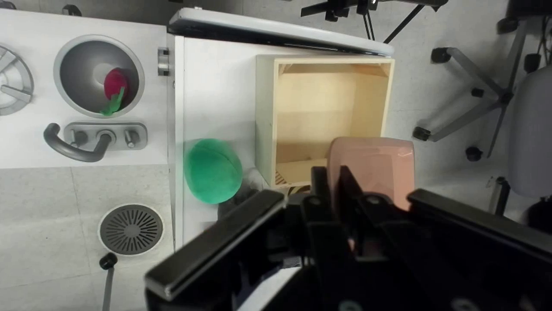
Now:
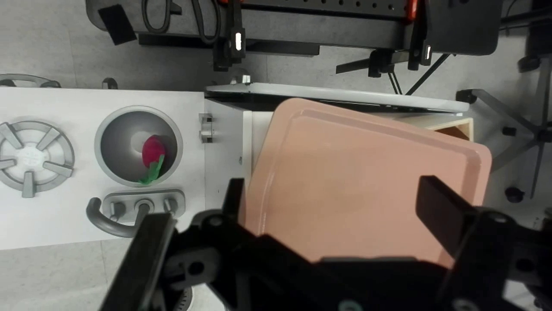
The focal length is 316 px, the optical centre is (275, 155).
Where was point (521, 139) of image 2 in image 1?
[486, 101]
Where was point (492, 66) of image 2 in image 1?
[472, 25]
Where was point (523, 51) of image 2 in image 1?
[505, 11]
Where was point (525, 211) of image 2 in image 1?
[482, 169]
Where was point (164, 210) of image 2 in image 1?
[125, 141]
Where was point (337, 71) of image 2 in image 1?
[302, 14]
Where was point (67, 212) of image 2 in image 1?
[29, 137]
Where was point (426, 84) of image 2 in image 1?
[403, 37]
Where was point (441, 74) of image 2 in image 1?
[420, 30]
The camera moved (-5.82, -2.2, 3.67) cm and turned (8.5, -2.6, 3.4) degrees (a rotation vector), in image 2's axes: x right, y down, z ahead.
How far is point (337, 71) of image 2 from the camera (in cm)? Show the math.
In image 1: (302, 14)
Lens distortion: small
Corrected for the turn = (302, 14) rotated by (-8.5, 2.6, -3.4) degrees = (308, 65)
Disparity in x = 308 − 337 = -29 px
Pixels from centre = 308 − 275 = 33 px
Depth = (focal length × move right − pixels from centre × move ahead) ÷ disparity = (316 × (-5.82) − 33 × 3.67) ÷ (-29) = (-1839.12 − 121.11) ÷ (-29) = -1960.23 ÷ (-29) = 67.6 cm
